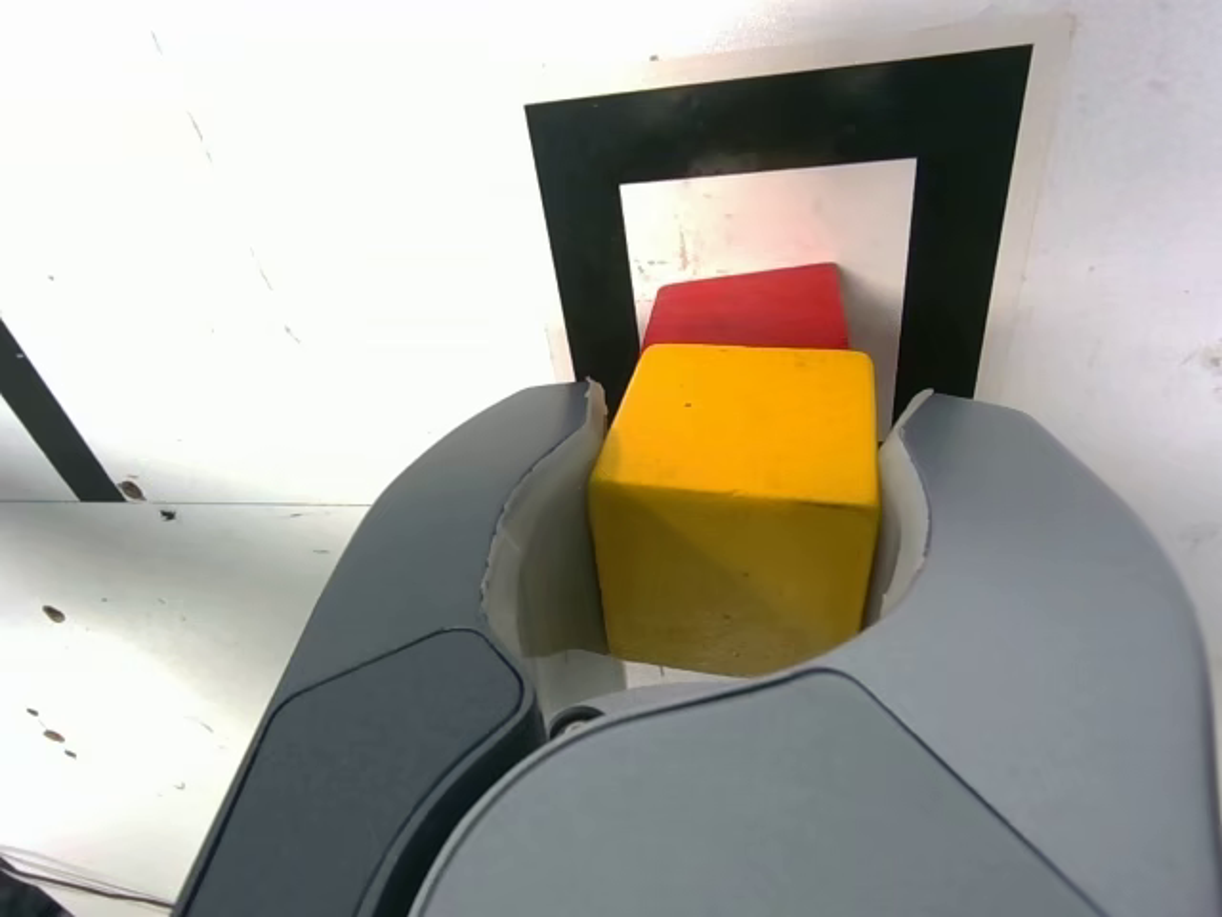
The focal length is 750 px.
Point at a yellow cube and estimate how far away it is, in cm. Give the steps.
Position in the image: (736, 472)
Edges: (590, 504), (876, 515)
Apparent size = sqrt((876 - 590)^2 + (515 - 504)^2) = 286 px
Actual size ≈ 3.8 cm
Depth = focal length * actual size / apparent size = 750 * 3.8 / 286 = 10.0 cm
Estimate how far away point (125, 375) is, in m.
0.221
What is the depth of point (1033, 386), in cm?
17.2
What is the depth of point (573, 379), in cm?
19.4
